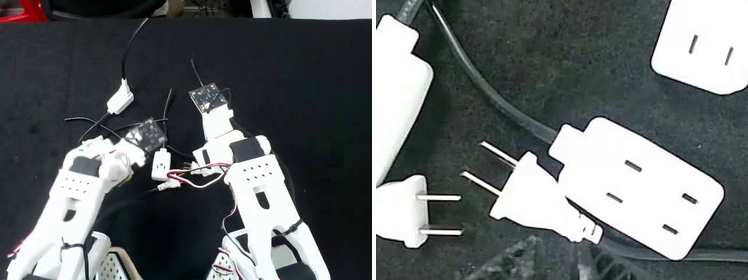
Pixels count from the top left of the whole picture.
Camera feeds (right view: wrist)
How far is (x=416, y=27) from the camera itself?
18.4 centimetres

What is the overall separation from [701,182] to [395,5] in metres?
0.117

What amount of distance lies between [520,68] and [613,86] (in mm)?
32

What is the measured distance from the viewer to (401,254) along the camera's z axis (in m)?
0.188

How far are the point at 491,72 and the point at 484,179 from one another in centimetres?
3.7

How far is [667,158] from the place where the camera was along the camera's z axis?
0.554ft

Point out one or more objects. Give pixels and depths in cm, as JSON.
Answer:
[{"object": "flat socket strip", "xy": [645, 190], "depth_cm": 16.8}]

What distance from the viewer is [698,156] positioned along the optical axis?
0.183 m

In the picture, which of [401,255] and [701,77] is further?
[401,255]

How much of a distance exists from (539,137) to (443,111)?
3.5cm

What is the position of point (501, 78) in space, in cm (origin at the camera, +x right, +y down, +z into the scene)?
(-2.1, -2.1, 18.4)

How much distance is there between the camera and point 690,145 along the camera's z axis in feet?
0.601

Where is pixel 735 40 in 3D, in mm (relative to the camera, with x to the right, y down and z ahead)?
(53, -30, 163)

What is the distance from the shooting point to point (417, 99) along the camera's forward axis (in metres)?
0.172

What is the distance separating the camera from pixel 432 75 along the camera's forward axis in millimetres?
174

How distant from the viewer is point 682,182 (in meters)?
0.167
